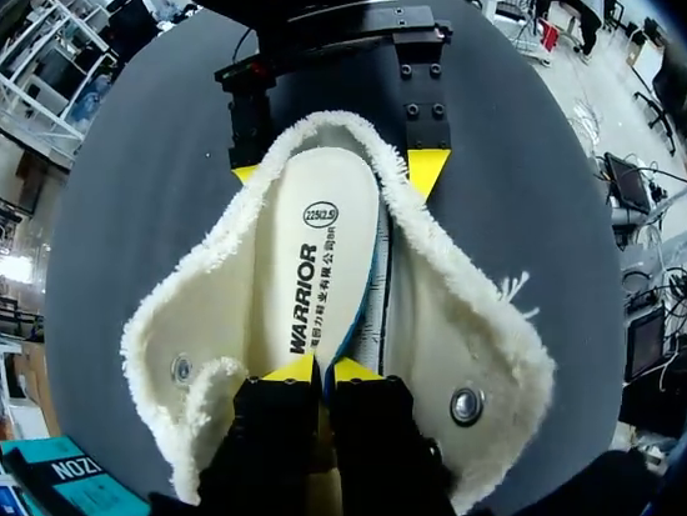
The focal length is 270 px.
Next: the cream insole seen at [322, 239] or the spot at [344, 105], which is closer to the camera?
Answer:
the cream insole seen at [322, 239]
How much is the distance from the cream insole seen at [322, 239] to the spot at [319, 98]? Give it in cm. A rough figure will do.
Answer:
Close to 14 centimetres.
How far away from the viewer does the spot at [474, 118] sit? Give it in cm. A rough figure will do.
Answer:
15 centimetres from the camera.
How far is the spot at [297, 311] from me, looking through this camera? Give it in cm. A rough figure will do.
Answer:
Roughly 10 centimetres from the viewpoint.
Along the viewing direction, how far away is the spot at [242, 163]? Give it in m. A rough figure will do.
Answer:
0.13 metres, roughly.
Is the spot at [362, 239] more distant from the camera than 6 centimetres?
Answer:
yes
